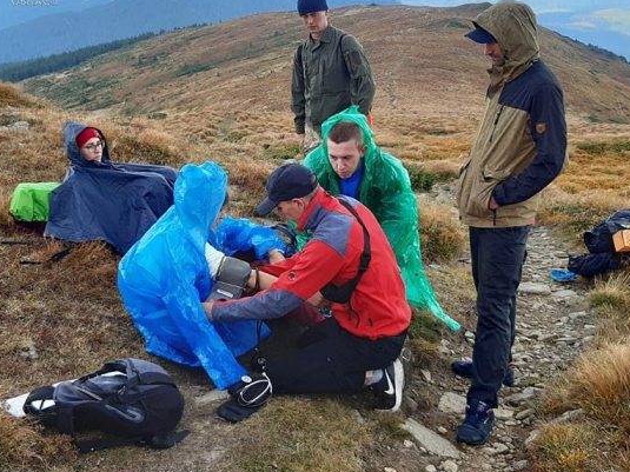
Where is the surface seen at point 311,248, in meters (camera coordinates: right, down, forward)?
(-0.02, 0.08, 3.67)

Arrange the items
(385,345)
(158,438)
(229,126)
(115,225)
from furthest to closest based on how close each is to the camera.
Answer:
(229,126)
(115,225)
(385,345)
(158,438)

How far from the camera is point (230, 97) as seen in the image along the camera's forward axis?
231ft

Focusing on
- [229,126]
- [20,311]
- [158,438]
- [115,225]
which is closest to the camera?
[158,438]

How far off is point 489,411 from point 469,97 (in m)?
58.0

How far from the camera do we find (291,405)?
4001 millimetres

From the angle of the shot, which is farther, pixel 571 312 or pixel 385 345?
pixel 571 312

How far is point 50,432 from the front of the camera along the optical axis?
332cm

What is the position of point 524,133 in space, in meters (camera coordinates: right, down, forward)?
(1.36, -0.66, 3.70)

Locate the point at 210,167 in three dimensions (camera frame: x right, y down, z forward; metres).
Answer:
(-0.89, -0.58, 4.80)

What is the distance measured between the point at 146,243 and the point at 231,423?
160 cm

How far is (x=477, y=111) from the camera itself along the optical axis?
50.3m

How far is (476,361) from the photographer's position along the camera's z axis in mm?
4137

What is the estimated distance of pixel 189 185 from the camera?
15.1 ft

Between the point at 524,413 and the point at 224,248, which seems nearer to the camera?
the point at 524,413

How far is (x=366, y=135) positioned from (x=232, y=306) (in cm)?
196

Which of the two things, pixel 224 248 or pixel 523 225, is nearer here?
pixel 523 225

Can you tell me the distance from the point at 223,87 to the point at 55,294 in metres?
78.1

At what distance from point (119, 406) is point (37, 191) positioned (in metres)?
4.13

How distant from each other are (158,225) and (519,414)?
130 inches

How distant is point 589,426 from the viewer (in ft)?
12.3

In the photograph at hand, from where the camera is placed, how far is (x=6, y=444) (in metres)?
2.99

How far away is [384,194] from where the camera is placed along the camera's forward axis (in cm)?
522
